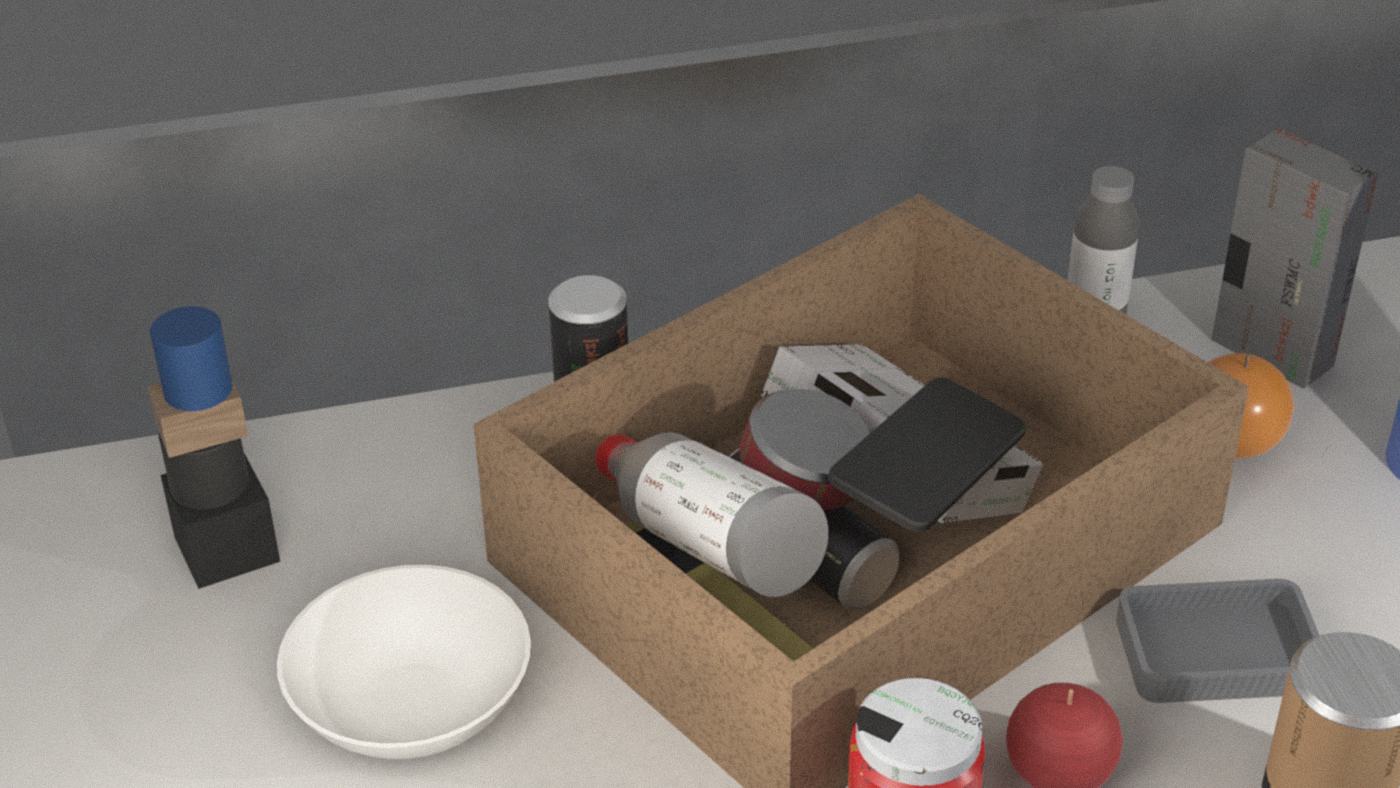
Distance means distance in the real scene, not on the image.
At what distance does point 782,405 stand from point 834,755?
0.25 m

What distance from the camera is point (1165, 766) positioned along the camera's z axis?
49.57 inches

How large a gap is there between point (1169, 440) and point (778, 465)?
0.25m

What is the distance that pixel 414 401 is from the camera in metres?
1.54

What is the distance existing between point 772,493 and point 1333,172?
0.50 metres

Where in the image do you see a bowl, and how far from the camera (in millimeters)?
[404,660], 1328 millimeters

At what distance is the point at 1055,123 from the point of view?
5.751 ft

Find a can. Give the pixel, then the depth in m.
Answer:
(802, 441), 1.346 m

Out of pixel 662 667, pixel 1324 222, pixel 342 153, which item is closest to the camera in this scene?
pixel 662 667

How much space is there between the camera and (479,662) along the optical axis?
4.321ft

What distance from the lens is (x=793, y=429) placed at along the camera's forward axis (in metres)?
1.35

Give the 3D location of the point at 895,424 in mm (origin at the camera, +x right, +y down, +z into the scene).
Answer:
(128, 20, 1366)

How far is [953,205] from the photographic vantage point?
1.78 m

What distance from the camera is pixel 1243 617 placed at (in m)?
1.35

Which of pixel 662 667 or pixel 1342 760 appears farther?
pixel 662 667

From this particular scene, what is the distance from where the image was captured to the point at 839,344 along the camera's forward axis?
153.2cm

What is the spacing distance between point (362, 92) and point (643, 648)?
2.31m

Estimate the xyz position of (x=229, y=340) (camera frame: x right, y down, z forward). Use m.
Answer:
(-0.379, -0.043, 1.684)

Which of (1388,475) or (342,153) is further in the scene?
(342,153)
